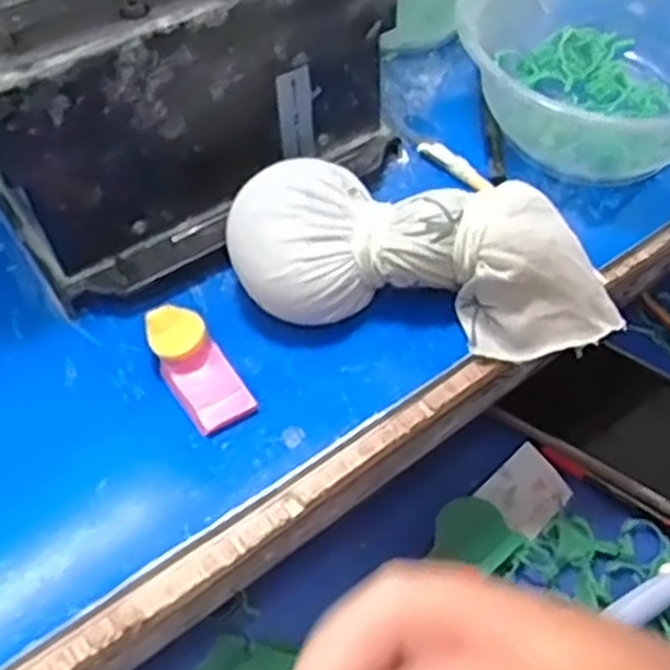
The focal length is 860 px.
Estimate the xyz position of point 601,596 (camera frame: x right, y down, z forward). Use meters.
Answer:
(0.127, 0.125, 0.406)

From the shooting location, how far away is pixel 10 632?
291mm

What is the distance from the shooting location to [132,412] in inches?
13.06

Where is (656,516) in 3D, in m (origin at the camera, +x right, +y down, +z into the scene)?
(0.163, 0.092, 0.427)

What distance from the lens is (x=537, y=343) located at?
1.091ft

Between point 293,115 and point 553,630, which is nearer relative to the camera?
point 553,630

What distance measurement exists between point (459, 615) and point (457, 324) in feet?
0.540

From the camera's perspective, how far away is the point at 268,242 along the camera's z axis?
32.1 cm

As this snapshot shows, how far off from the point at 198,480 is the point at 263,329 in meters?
0.066

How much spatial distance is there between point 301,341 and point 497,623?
17.4 centimetres

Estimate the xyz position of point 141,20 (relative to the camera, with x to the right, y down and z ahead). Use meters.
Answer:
(-0.062, -0.103, 0.287)

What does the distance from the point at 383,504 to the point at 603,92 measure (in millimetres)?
231

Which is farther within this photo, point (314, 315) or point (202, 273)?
point (202, 273)

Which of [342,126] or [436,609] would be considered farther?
[342,126]

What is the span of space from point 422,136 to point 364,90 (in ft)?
0.161

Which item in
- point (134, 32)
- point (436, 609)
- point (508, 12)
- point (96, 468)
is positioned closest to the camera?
point (436, 609)

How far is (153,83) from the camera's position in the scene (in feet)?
0.978

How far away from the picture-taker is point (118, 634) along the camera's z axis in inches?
11.53

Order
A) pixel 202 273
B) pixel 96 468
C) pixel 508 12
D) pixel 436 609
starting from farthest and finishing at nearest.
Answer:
pixel 508 12
pixel 202 273
pixel 96 468
pixel 436 609

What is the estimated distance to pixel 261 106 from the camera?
341mm

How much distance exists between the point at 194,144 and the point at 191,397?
0.095 meters

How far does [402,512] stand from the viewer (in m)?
0.439

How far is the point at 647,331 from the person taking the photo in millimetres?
487
